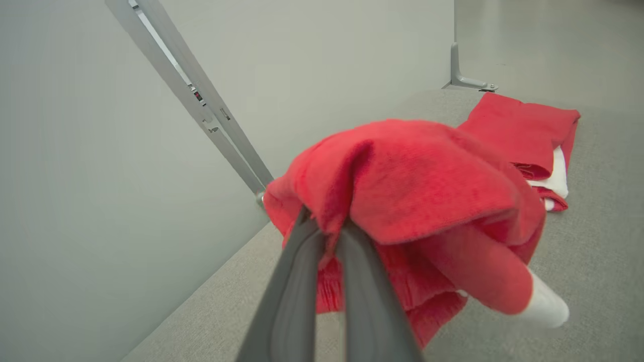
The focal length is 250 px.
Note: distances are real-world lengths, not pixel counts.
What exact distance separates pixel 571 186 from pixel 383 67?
2.167 feet

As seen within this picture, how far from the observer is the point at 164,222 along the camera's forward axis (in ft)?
1.891

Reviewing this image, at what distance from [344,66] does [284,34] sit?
219 mm

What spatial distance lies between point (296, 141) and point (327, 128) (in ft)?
0.406

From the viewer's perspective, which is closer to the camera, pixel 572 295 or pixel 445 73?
pixel 572 295

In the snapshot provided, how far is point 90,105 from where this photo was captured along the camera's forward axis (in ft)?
1.395

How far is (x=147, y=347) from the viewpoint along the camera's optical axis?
0.355m

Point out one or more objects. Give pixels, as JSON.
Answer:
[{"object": "white cuff", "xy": [546, 304]}]

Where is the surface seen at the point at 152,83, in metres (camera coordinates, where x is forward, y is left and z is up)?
(0.474, 0.332, 0.176)

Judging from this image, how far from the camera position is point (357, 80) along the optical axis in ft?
2.628

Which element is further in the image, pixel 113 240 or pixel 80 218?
pixel 113 240

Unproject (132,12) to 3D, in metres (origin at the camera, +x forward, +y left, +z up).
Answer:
(0.417, 0.336, 0.285)

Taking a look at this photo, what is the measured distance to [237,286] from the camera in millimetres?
381

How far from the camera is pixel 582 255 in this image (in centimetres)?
27.2

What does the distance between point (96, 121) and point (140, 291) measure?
1.386ft

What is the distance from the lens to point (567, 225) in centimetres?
29.9

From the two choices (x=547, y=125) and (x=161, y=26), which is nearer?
(x=547, y=125)

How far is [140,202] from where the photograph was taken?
0.530m
